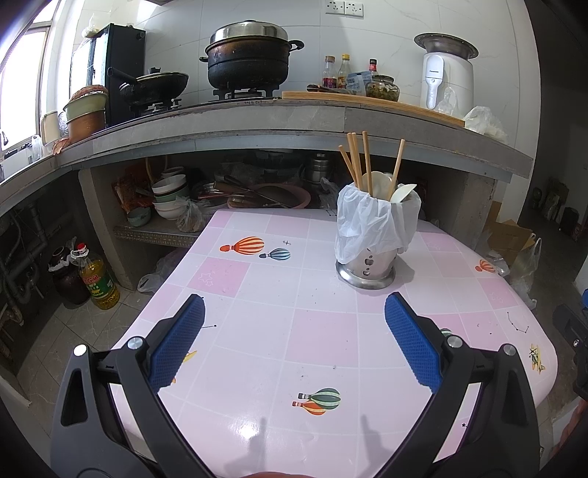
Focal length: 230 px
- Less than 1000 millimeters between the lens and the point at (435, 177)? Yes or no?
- Yes
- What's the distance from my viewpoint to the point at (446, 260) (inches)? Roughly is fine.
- Looking through the camera, the point at (446, 260) is about 17 inches away.
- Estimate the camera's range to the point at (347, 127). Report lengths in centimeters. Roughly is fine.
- The distance between the lens and the point at (347, 127) is 42 centimeters.
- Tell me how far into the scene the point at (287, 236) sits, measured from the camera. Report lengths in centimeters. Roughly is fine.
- The camera sees the point at (287, 236) at a depth of 51 centimeters.
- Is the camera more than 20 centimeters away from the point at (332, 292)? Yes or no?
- Yes
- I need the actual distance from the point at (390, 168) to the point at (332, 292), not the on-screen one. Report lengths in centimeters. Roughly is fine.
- The estimated distance from the point at (332, 292) to the point at (390, 168) is 73 centimeters.
